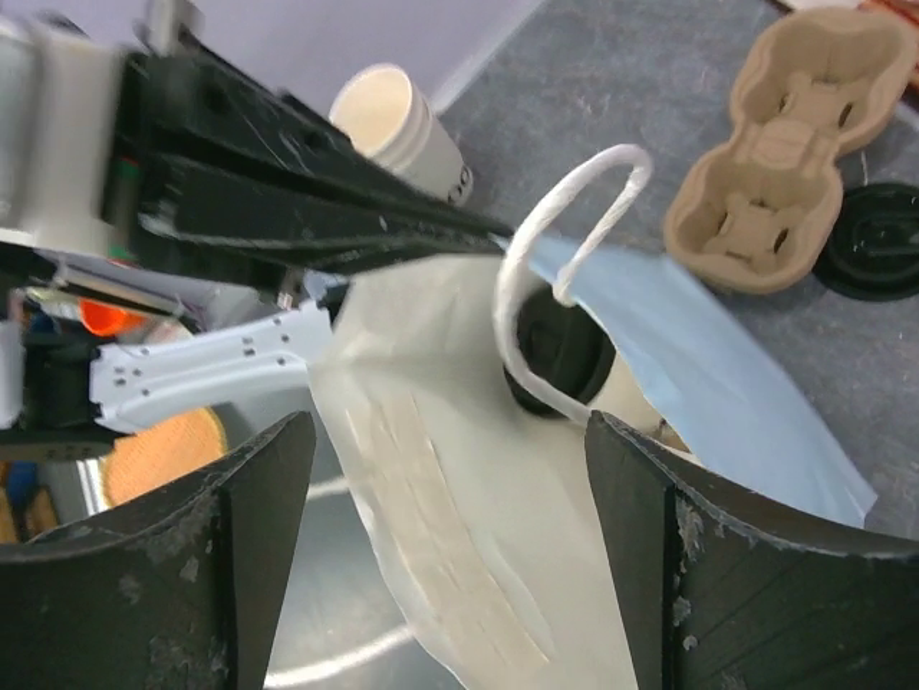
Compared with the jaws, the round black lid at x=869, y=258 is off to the right.
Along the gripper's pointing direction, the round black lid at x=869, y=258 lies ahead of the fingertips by 0.218 metres.
